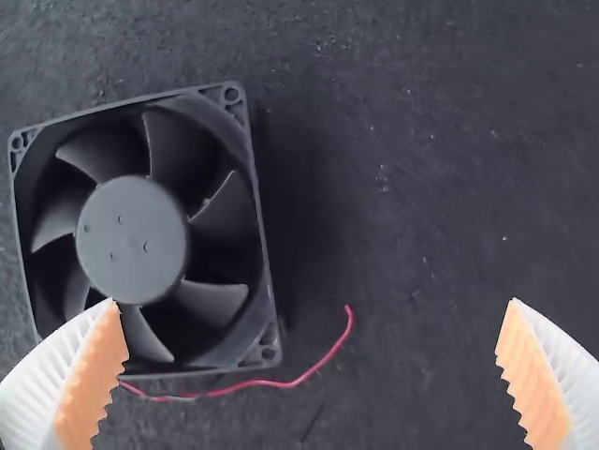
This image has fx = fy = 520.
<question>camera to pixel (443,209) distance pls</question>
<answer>0.192 m</answer>
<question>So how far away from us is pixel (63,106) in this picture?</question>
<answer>0.188 m</answer>
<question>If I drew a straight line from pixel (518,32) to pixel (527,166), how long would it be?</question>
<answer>0.060 m</answer>
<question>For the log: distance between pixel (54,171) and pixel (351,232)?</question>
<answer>0.114 m</answer>
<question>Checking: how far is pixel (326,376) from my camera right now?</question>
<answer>0.195 m</answer>
